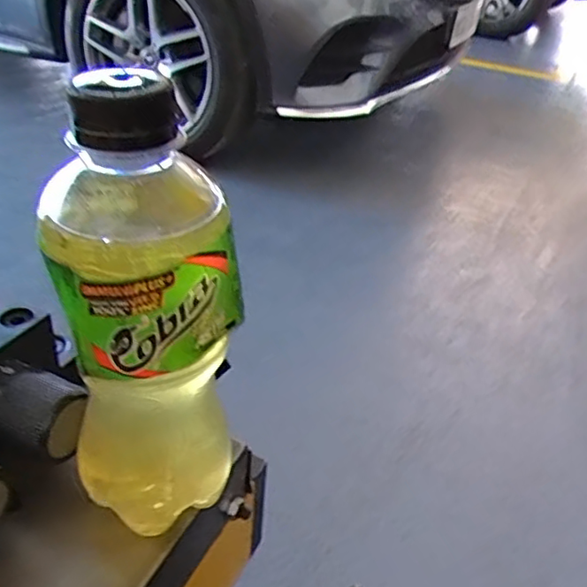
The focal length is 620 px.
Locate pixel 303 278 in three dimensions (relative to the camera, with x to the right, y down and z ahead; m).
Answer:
(0.027, -0.039, 1.637)

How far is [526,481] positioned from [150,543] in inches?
40.79

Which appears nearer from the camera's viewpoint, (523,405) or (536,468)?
(536,468)

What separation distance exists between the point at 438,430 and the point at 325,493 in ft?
0.936

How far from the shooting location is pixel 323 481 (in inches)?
43.00

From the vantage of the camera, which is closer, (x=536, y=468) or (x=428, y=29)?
(x=536, y=468)

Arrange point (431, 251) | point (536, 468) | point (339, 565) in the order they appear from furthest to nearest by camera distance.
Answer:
point (431, 251), point (536, 468), point (339, 565)

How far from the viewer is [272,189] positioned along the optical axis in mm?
2249

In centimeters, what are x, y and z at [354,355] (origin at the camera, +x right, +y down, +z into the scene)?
(13.4, 13.8, 137.4)

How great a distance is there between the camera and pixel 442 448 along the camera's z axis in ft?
3.909

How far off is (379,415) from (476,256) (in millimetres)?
738

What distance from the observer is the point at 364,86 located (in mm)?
2006

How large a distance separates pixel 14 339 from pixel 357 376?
3.627 feet

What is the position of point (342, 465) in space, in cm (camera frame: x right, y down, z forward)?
(9.0, 31.4, 113.2)

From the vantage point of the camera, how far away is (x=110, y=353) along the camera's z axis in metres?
0.184

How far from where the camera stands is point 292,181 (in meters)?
2.321

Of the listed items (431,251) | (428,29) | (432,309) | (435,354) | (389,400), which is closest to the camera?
(389,400)

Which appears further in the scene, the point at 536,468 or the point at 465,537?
the point at 536,468

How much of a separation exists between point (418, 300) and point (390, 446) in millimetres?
506

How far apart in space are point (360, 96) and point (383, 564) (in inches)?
59.15

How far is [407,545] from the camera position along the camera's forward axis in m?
1.024

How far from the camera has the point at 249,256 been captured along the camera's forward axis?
5.737 feet

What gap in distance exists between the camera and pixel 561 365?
1.411 metres
